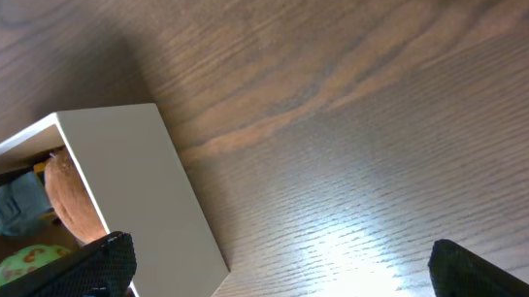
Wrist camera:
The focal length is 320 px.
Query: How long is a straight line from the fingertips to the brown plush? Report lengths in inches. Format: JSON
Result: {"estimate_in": 8.4}
